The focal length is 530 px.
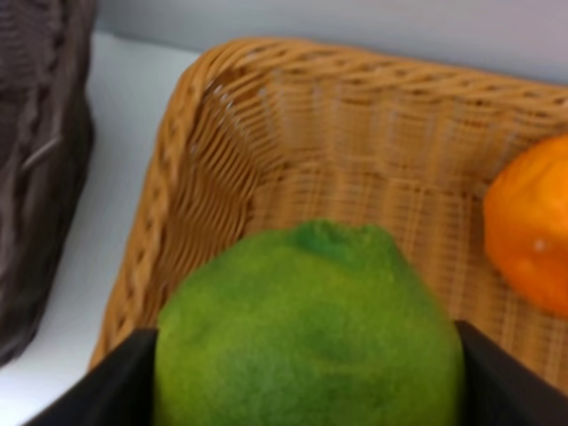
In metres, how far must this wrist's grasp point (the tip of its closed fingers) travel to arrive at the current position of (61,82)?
0.159

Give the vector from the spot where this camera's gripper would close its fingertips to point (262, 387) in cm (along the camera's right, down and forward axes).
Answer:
(-0.8, -0.4, -3.5)

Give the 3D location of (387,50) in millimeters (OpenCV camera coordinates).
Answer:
(53, -86, 276)

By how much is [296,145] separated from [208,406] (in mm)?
216

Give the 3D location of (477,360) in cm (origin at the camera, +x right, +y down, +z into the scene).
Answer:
(3.8, 2.8, 10.6)

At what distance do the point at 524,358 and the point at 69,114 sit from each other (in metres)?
0.190

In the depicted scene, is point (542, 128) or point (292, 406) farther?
point (542, 128)

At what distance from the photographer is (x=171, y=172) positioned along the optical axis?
0.238m

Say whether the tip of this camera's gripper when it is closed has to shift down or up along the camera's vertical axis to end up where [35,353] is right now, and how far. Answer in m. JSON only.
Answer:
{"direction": "down", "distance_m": 0.041}

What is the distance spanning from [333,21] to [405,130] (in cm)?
6.5

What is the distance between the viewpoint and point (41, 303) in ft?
0.922

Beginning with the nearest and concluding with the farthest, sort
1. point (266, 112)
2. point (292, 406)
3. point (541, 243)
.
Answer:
point (292, 406) → point (541, 243) → point (266, 112)

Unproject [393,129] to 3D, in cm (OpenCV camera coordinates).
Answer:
(5.4, -4.3, 26.4)

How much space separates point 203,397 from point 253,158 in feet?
0.701

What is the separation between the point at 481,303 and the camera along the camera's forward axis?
0.903 ft

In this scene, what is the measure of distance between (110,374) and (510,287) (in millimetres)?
212

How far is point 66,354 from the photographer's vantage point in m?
0.283

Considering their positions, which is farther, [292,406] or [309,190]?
[309,190]

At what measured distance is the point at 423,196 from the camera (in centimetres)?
28.8

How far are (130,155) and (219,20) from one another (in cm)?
9.0

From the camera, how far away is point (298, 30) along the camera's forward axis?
278mm

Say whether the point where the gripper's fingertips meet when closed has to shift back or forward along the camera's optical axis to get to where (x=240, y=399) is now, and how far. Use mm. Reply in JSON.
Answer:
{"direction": "back", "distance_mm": 34}

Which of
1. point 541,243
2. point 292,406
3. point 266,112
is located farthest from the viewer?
point 266,112

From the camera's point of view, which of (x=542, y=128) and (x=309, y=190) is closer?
(x=542, y=128)

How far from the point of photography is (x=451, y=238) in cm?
28.3

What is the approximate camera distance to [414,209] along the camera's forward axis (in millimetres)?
287

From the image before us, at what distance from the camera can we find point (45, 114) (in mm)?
216
